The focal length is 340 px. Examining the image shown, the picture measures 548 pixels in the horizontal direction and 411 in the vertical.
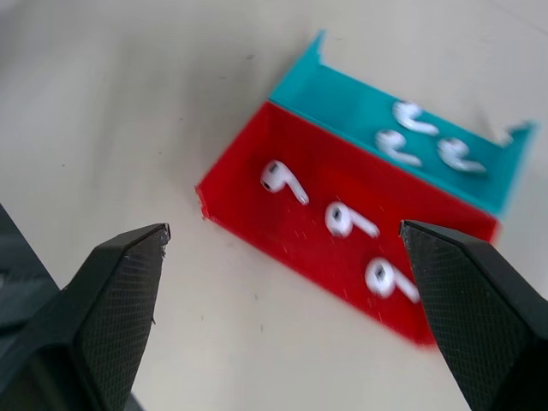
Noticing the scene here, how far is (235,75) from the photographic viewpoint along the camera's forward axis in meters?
0.26

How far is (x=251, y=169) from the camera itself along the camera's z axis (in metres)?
0.22

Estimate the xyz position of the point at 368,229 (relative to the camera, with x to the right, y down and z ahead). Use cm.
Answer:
(6.0, 1.5, 20.2)

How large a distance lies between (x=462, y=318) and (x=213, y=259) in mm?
148

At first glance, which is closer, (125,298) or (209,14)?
(125,298)

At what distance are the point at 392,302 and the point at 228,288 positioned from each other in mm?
92

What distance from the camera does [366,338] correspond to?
0.591 ft

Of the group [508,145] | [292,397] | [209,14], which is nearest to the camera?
[292,397]

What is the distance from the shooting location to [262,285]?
19.4 cm

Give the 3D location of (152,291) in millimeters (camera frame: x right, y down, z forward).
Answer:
(-30, 23, 89)

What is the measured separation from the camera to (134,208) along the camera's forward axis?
0.21m

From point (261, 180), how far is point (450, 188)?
110mm

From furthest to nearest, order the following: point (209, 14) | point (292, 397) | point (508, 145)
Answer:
point (209, 14) → point (508, 145) → point (292, 397)

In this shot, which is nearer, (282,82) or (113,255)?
(113,255)

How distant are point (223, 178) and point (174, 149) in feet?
0.16

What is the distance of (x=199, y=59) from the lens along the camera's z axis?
26.5 centimetres

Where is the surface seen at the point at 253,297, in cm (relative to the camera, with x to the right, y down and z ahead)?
(-0.9, 5.2, 19.1)

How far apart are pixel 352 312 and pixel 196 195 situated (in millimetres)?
117

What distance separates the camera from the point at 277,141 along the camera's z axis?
0.23 m

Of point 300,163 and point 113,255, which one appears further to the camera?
point 300,163

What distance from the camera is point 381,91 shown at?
0.25 m

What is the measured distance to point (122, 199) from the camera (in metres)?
0.22

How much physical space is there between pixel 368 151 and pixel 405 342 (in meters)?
0.11
